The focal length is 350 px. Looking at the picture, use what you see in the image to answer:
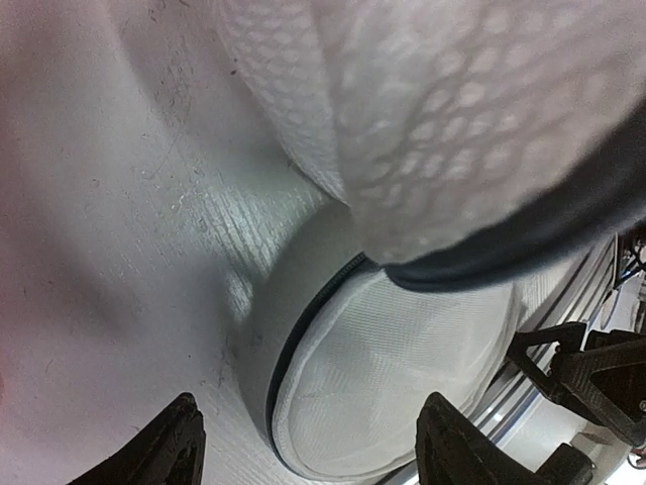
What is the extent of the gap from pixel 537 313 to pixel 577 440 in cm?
56.1

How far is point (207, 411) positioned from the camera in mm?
118

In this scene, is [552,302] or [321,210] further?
[552,302]

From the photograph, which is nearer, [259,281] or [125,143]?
[125,143]

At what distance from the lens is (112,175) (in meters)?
0.090

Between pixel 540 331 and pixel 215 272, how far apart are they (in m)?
0.230

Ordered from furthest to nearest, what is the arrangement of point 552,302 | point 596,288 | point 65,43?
1. point 596,288
2. point 552,302
3. point 65,43

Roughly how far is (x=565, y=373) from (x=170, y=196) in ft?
0.651

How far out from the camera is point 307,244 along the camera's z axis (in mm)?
125

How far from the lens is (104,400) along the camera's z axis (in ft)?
0.324

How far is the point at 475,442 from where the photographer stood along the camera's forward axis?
0.064 metres

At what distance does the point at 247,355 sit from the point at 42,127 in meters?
0.105

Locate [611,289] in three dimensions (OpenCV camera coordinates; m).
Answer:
(0.370, 0.065, 0.316)

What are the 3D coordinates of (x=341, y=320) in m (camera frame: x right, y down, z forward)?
(0.008, 0.026, 0.106)

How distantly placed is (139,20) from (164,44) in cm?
1.2

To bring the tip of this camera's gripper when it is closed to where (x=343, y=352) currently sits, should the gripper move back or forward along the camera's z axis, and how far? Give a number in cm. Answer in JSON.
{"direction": "forward", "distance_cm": 1.8}

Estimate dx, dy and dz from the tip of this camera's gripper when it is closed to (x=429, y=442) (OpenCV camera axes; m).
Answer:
(0.034, 0.006, -0.010)

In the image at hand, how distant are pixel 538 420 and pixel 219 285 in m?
0.385

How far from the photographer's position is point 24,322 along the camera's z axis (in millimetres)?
82

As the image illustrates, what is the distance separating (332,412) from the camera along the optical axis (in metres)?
0.119

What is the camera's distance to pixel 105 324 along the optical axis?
96 mm

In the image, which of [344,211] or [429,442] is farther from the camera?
[344,211]

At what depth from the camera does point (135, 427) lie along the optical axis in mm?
105

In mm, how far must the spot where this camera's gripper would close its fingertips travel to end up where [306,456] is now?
49

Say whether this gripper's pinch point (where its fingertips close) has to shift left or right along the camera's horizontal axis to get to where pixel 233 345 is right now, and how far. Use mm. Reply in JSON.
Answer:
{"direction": "left", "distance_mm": 28}

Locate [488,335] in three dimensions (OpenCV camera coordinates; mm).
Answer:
(82, 46, 144)

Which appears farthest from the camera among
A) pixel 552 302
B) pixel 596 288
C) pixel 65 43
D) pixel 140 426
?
pixel 596 288
